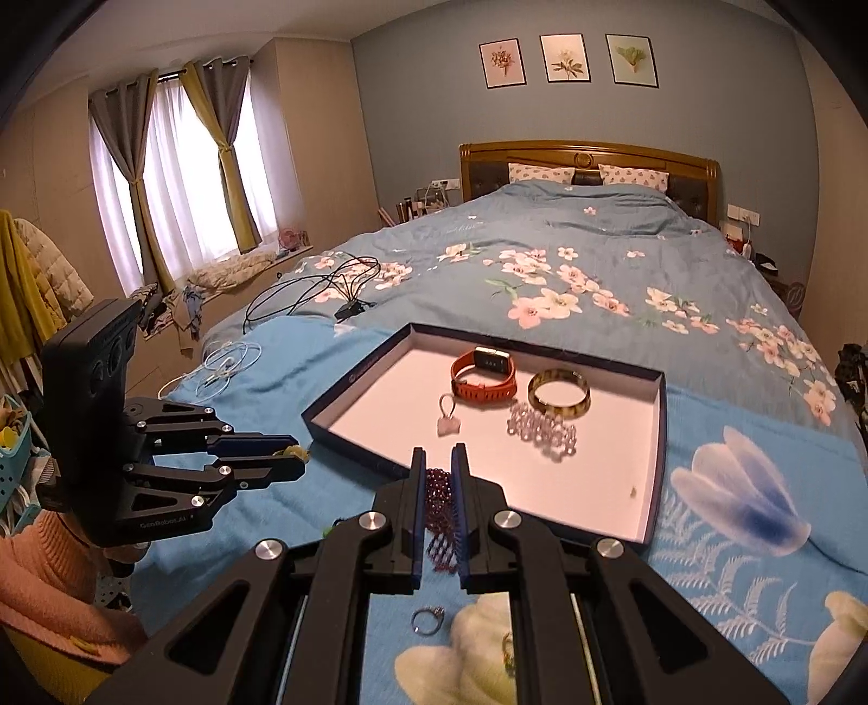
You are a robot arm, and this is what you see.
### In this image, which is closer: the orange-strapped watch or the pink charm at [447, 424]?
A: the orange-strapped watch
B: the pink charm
B

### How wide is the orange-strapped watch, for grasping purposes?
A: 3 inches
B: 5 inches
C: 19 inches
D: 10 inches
A

